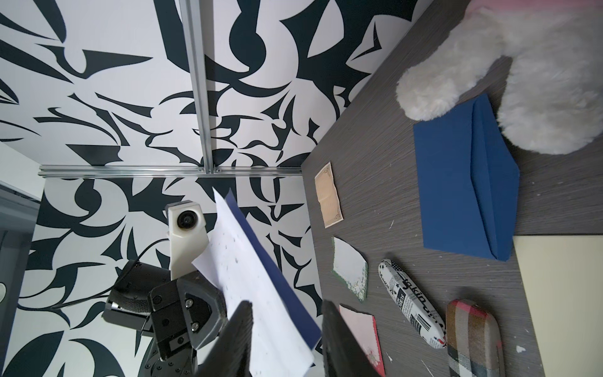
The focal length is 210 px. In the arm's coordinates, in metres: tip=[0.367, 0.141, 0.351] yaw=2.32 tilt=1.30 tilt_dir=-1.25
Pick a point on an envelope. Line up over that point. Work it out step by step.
Envelope: at (468, 170)
Going straight down, the gripper lands: right of the image
Gap right in the image ~ -0.143 m
Gap up in the image ~ 0.071 m
Image right, in the arm's axes = (cos(yaw), sin(yaw)) = (cos(2.32), sin(2.32)) = (-0.681, 0.732)
Image up, in the arm's axes = (-sin(yaw), cos(yaw)) = (-0.732, -0.681)
Move = gap right * image right + gap up * image up = -0.143 * (-0.681, 0.732) + 0.071 * (-0.732, -0.681) = (0.045, -0.153) m
Target = tip + move = (0.367, 0.141) + (0.045, -0.153) = (0.412, -0.012) m
Length of the move = sqrt(0.045**2 + (-0.153)**2) = 0.159 m
Lined up already (within 0.02 m)? 0.159 >= 0.02, so no
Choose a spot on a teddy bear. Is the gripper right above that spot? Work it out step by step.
Teddy bear: at (535, 42)
Going straight down, the gripper lands: right of the image
Gap right in the image ~ -0.045 m
Gap up in the image ~ 0.182 m
Image right, in the arm's axes = (cos(yaw), sin(yaw)) = (cos(2.32), sin(2.32)) = (-0.681, 0.732)
Image up, in the arm's axes = (-sin(yaw), cos(yaw)) = (-0.732, -0.681)
Move = gap right * image right + gap up * image up = -0.045 * (-0.681, 0.732) + 0.182 * (-0.732, -0.681) = (-0.103, -0.157) m
Target = tip + move = (0.367, 0.141) + (-0.103, -0.157) = (0.264, -0.016) m
Length of the move = sqrt((-0.103)**2 + (-0.157)**2) = 0.188 m
Lined up (within 0.02 m)? 0.188 >= 0.02, so no
